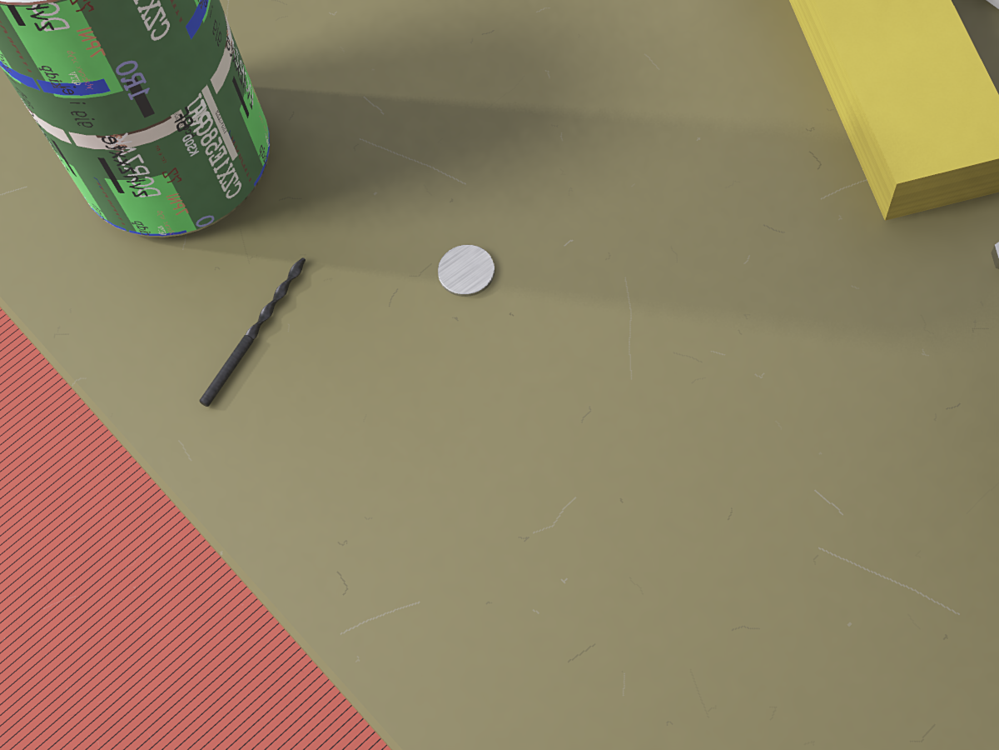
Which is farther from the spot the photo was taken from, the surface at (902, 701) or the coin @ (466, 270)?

the coin @ (466, 270)

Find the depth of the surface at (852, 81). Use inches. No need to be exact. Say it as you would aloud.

seventeen inches

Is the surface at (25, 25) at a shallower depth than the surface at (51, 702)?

yes

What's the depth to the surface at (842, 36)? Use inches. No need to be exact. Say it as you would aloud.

seventeen inches

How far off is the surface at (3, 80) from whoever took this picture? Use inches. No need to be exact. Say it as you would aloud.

nineteen inches

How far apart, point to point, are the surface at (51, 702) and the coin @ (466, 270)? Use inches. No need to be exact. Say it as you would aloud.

forty-two inches

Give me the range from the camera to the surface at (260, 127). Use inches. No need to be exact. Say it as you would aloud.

eighteen inches

